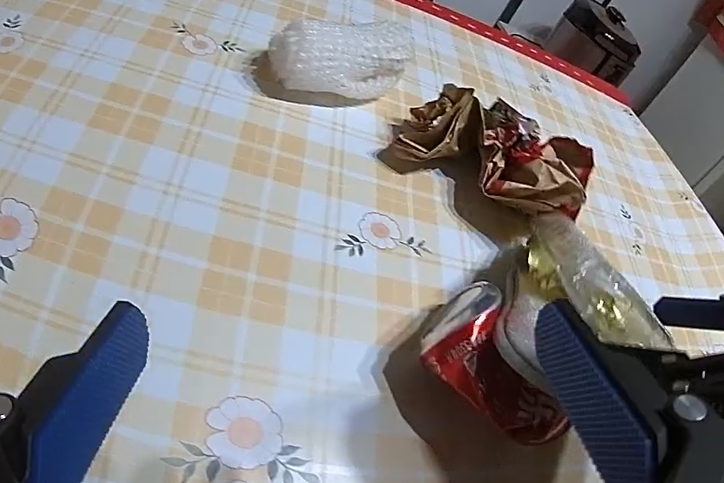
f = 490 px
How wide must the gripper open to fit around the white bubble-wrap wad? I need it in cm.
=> About 6 centimetres.
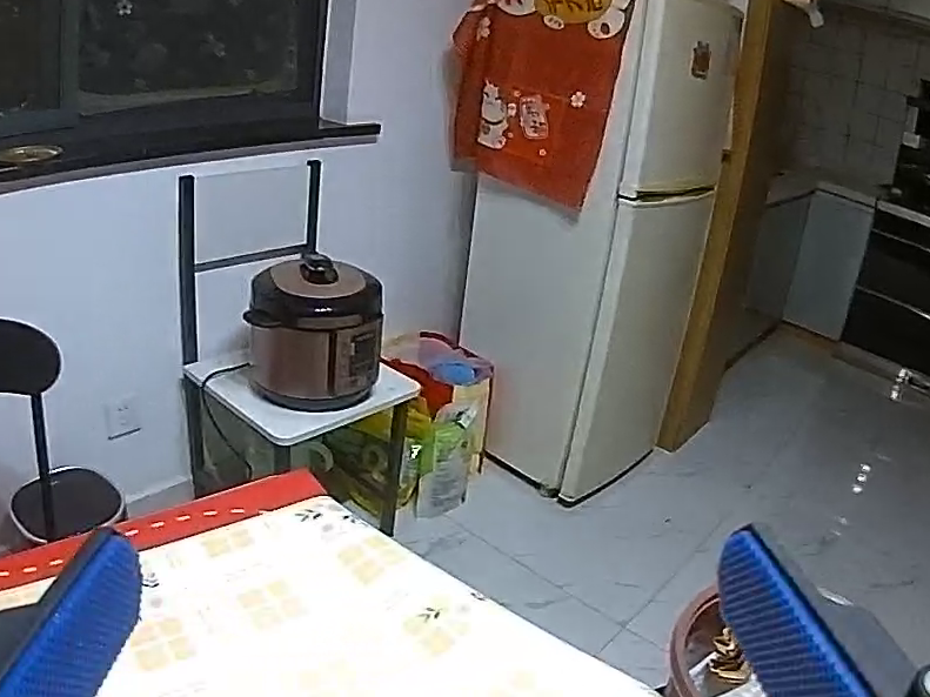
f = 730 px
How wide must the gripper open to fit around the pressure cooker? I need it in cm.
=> About 26 centimetres.
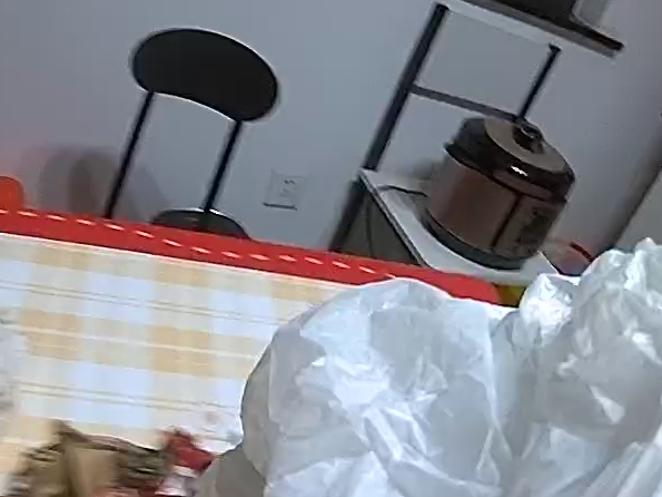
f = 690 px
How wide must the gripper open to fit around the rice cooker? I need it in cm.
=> About 26 centimetres.
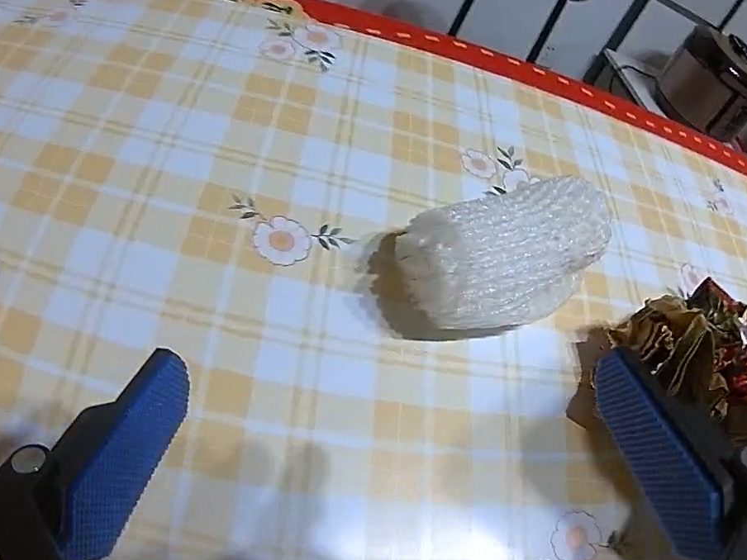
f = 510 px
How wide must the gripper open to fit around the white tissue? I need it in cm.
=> About 7 centimetres.
